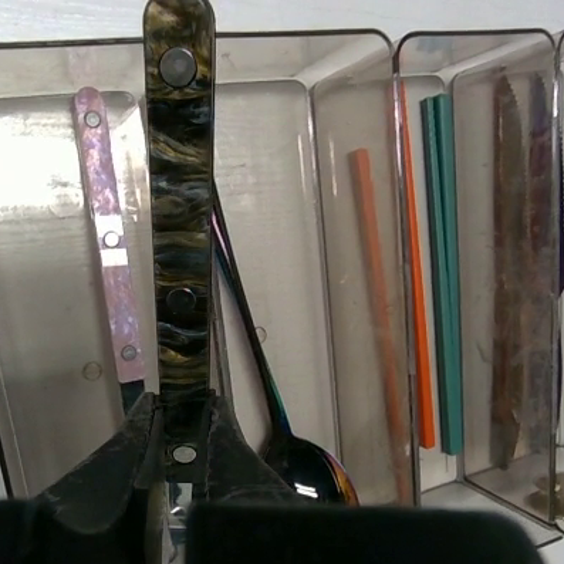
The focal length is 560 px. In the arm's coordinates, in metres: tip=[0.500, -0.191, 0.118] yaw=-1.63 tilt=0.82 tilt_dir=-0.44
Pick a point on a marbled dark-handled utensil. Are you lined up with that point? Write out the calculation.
Marbled dark-handled utensil: pixel (179, 213)
Where the gripper would land if lowered straight down: (112, 355)
Error right in the image ≈ -0.013 m, after correcting for the viewing angle (in raw pixels, the point is right of the landing spot)
Error up in the image ≈ 0.047 m
Image right, in the arm's axes = (cos(yaw), sin(yaw)) = (cos(-1.63), sin(-1.63)) = (-0.059, -0.998)
Image up, in the arm's axes = (-sin(yaw), cos(yaw)) = (0.998, -0.059)
Move = error right · image right + error up · image up = -0.013 · (-0.059, -0.998) + 0.047 · (0.998, -0.059) = (0.048, 0.010) m
Goal = tip + move = (0.500, -0.191) + (0.048, 0.010) = (0.548, -0.181) m
Length of the move = √(0.048² + 0.010²) = 0.049 m
Lined up (within 0.02 m)? 0.049 ≥ 0.02, so no
